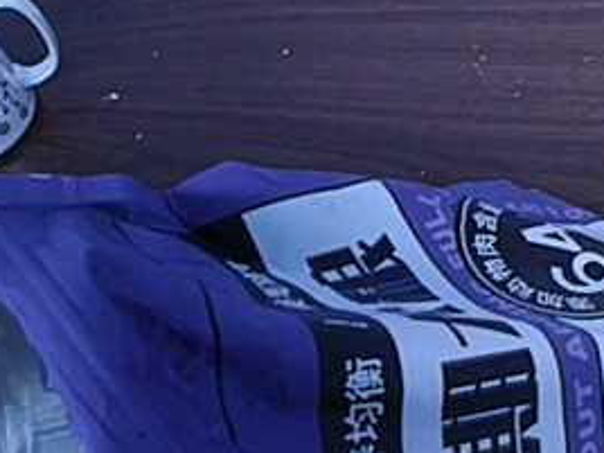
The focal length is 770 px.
I want to know how far the spot at [147, 300] is from the camera.
[a] 143 mm
[b] 504 mm
[c] 268 mm
[d] 948 mm
Answer:
[a] 143 mm
I want to know how far the spot at [411, 113] is from the camera.
[a] 487 mm
[b] 52 mm
[c] 110 mm
[d] 232 mm
Answer:
[a] 487 mm
I want to know how far the spot at [496, 174] is from the camera.
[a] 213 mm
[b] 442 mm
[c] 916 mm
[d] 1899 mm
Answer:
[b] 442 mm
I want to know how far the spot at [474, 113] is from the camera.
[a] 236 mm
[b] 945 mm
[c] 473 mm
Answer:
[c] 473 mm
I want to know how far the spot at [21, 264] is from the camera.
[a] 135 mm
[b] 566 mm
[c] 1162 mm
[d] 276 mm
Answer:
[a] 135 mm
